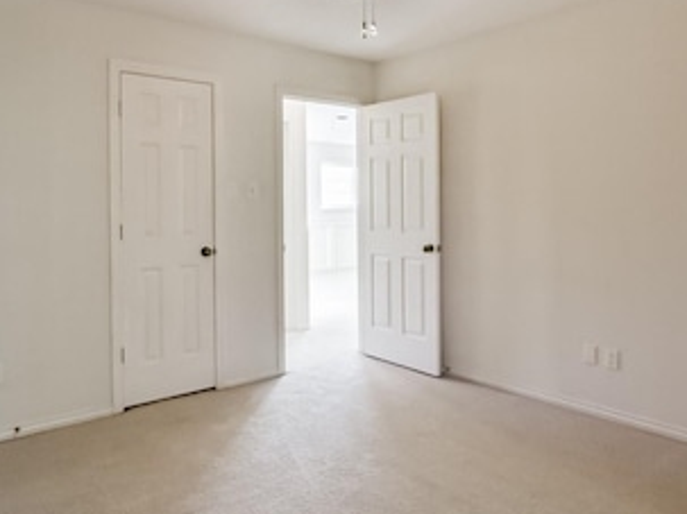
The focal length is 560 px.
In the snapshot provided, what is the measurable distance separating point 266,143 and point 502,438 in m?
2.41

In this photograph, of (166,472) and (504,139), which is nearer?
(166,472)

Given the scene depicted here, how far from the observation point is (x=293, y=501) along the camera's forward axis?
2500mm

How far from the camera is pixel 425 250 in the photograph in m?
4.13

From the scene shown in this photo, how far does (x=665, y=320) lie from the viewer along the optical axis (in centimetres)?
310

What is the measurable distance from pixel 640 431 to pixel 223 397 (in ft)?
8.05

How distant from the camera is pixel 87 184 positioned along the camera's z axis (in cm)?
326

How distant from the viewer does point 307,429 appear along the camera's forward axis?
323 cm

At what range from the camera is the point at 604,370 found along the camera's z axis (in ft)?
11.1

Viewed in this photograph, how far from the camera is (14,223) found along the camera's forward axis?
3035 mm

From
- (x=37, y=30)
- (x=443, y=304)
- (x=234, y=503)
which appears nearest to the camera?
(x=234, y=503)

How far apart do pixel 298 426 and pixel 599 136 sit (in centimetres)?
240

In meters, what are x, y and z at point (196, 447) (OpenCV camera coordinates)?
(-0.75, 0.95, 3.02)

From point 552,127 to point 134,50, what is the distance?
262 centimetres

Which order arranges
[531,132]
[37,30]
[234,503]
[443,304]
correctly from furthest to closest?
[443,304] → [531,132] → [37,30] → [234,503]

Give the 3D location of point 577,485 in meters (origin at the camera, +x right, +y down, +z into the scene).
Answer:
(1.03, 0.99, 2.61)

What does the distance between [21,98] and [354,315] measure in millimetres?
3983

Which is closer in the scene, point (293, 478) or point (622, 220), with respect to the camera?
point (293, 478)

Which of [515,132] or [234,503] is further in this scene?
[515,132]

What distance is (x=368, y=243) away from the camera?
4555 millimetres

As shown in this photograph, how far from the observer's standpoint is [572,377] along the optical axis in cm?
354

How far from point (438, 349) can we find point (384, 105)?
189 centimetres

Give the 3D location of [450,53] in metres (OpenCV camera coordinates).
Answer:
(0.79, -1.52, 4.00)
